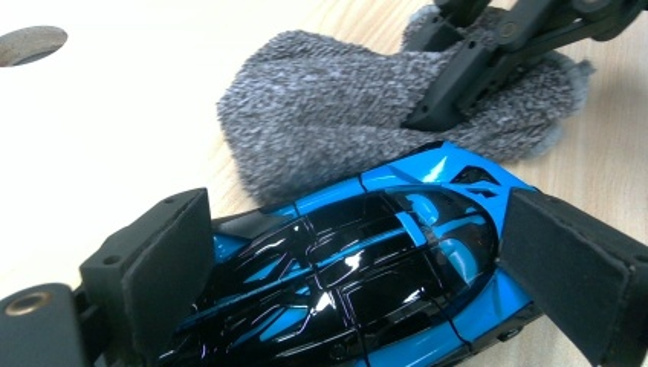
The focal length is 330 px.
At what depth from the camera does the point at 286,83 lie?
11.9 cm

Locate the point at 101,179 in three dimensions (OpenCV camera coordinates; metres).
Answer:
(-0.100, -0.002, 0.148)

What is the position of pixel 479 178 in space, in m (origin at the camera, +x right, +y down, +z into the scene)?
(0.055, -0.002, 0.118)

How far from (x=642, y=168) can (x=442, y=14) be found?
0.117 meters

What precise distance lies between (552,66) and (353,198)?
0.327ft

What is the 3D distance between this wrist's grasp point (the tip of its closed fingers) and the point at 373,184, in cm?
1.1

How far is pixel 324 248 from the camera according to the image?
0.090 m

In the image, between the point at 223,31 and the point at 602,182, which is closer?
the point at 602,182

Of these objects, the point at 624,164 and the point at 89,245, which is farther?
the point at 624,164

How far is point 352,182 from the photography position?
0.380 feet

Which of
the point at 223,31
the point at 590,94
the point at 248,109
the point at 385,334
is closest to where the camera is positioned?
the point at 385,334

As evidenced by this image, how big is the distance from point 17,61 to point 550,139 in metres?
0.316

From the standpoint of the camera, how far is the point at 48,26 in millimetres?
229

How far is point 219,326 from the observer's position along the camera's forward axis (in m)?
0.077

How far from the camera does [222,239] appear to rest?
0.098m

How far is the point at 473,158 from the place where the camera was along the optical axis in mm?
123

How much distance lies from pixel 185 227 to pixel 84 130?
0.441 ft

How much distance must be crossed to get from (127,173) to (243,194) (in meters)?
0.056

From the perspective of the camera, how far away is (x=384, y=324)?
8.1cm

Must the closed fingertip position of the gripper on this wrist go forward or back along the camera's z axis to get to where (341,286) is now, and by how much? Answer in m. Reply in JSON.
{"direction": "back", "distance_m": 0.031}

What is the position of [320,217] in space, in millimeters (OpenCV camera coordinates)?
(-1, 10, 100)

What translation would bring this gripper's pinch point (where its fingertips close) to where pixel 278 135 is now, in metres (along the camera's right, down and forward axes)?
(-0.025, -0.024, 0.002)

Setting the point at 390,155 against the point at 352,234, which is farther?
the point at 390,155

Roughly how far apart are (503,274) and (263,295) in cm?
6.6

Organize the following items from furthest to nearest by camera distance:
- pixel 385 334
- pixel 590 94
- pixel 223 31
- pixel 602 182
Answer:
pixel 223 31 > pixel 590 94 > pixel 602 182 > pixel 385 334

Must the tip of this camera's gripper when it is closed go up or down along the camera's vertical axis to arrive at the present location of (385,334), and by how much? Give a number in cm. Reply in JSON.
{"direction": "down", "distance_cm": 3.0}

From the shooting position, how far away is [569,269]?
0.064 meters
